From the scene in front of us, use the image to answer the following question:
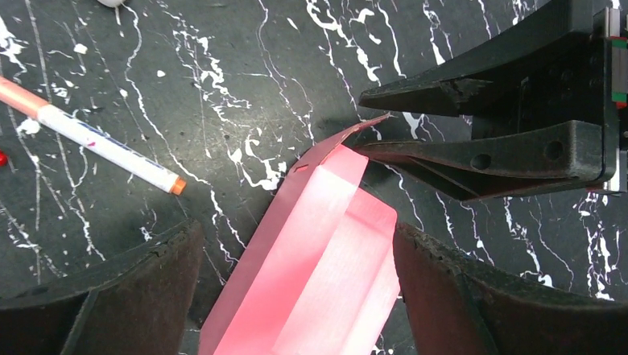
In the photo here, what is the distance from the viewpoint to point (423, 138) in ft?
0.975

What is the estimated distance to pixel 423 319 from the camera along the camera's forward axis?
111 mm

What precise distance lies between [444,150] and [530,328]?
13.5cm

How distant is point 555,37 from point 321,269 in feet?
0.644

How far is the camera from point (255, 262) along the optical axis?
0.597ft

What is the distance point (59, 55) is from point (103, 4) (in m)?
0.042

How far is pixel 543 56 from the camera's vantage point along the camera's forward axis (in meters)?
0.162

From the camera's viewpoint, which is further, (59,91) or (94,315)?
(59,91)

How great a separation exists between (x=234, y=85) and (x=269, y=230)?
0.111m

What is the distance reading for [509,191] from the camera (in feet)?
0.603

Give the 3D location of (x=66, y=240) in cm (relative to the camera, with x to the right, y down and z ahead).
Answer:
(-15.3, 3.9, 20.7)

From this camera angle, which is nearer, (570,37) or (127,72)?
(570,37)

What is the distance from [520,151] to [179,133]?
0.649 ft

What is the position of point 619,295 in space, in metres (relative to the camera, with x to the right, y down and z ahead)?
(0.324, 0.125, 0.375)

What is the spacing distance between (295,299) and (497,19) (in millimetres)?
316

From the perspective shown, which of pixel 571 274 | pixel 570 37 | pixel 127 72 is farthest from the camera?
pixel 571 274

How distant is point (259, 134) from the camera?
25.0 cm

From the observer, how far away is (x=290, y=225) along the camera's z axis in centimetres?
17.0

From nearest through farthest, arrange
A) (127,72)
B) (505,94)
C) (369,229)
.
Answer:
(505,94)
(127,72)
(369,229)

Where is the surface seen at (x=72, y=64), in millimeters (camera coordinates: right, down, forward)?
(-151, -70, 211)

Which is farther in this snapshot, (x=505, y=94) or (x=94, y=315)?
(x=505, y=94)

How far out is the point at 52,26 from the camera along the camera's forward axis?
0.208 metres

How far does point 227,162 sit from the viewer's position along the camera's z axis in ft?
0.793
